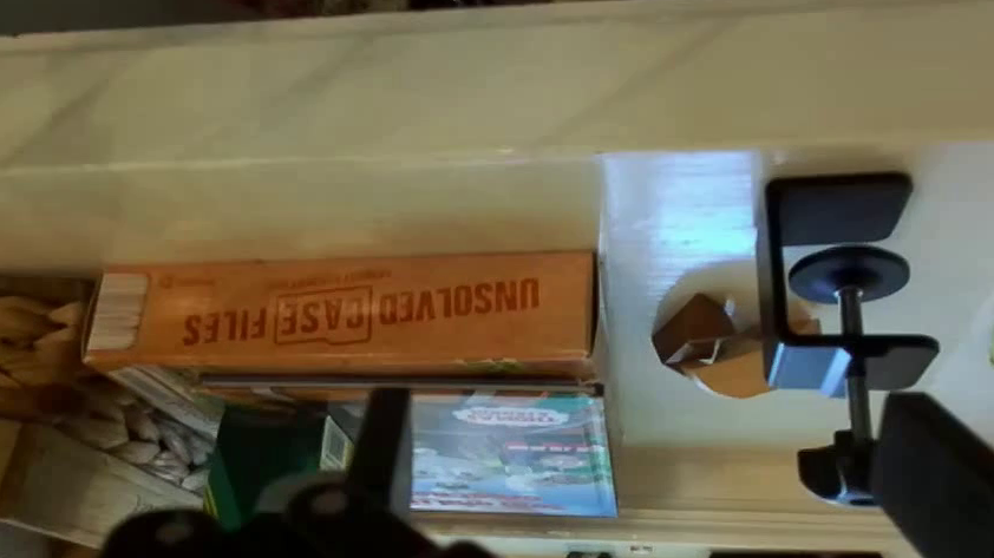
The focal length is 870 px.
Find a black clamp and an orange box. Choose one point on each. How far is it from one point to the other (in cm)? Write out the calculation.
Black clamp: pixel (832, 211), depth ≈ 33.2 cm
Orange box: pixel (360, 317), depth ≈ 40.3 cm
Offset in the image plane ≈ 19.5 cm
Depth offset = 40.3 - 33.2 = 7.1 cm
Distance = √(offset in the image plane² + depth offset²) = √(19.5² + 7.1²) = 20.8 cm
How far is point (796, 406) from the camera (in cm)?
56.6
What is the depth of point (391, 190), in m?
0.360
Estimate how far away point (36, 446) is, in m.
0.408
